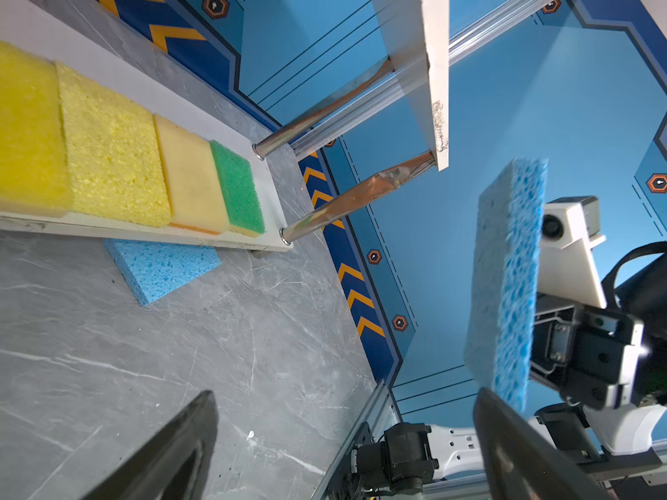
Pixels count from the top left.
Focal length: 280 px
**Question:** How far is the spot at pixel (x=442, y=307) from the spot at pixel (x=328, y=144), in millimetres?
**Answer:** Roughly 595 mm

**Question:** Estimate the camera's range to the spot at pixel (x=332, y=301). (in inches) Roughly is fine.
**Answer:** Roughly 28 in

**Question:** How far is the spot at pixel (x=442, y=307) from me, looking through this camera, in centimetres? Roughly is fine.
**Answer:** Roughly 78 cm

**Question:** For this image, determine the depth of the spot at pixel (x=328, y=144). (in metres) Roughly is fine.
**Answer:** Roughly 0.93 m

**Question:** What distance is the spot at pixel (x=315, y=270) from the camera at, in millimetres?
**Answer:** Roughly 698 mm

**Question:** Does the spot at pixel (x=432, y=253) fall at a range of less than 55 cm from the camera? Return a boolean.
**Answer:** False

